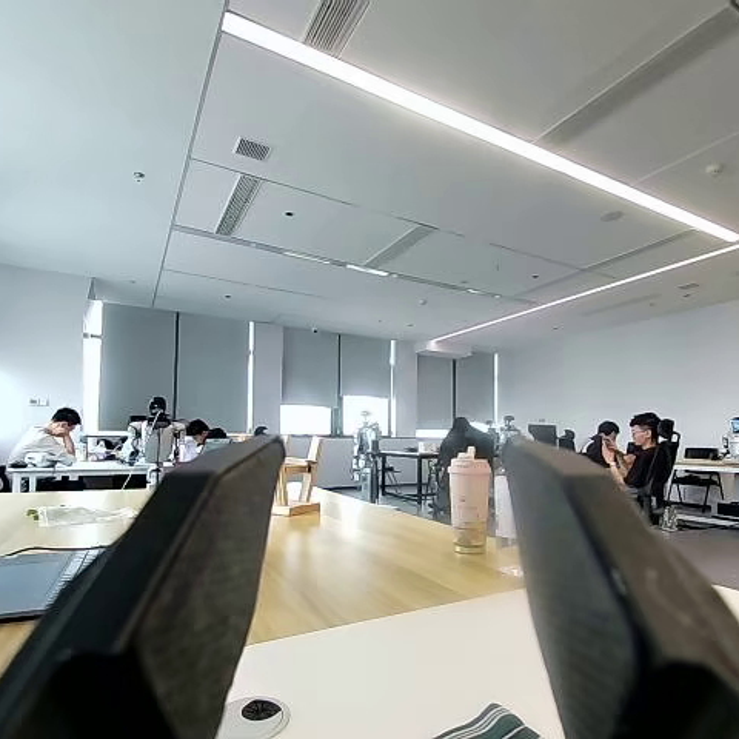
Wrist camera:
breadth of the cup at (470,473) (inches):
2.4
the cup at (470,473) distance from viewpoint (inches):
30.0
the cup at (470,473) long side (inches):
6.6
